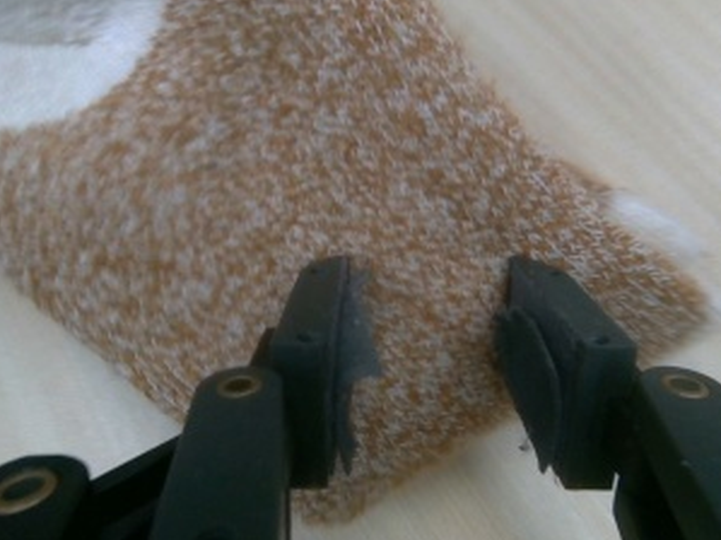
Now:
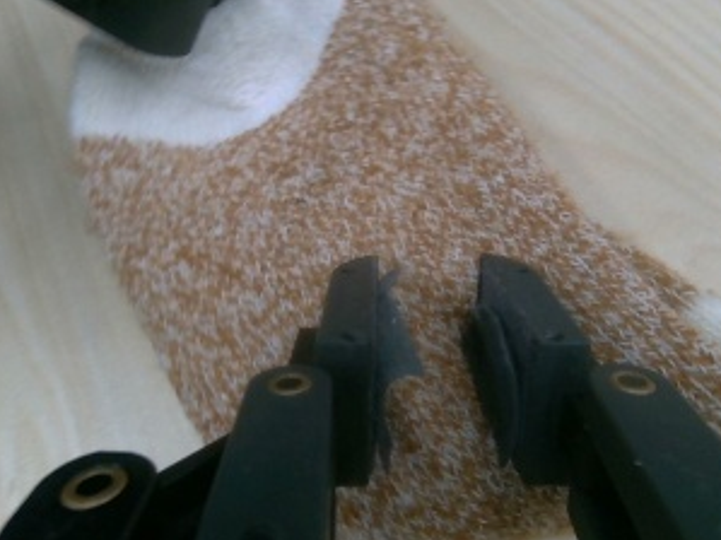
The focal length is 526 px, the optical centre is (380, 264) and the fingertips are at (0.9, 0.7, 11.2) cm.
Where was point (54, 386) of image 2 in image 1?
out of view
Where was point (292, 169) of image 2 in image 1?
[191, 131]
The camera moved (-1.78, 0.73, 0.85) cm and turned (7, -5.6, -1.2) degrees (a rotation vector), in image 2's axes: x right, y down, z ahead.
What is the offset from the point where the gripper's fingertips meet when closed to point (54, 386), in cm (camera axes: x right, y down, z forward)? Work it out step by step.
Same point in image 1: out of view, so can't triangulate
Depth ≈ 16.2 cm
Right of the camera = (x - centre x) · depth / focal length = (54 - 380) · 16.2 / 526 = -10.0 cm
Down from the camera = (y - centre y) · depth / focal length = (386 - 264) · 16.2 / 526 = 3.8 cm
From the fingertips = (right, down, depth) - fingertips = (-10.0, 3.8, 16.2) - (0.9, 0.7, 11.2) = (-10.9, 3.1, 5.0) cm
Between the fingers? no
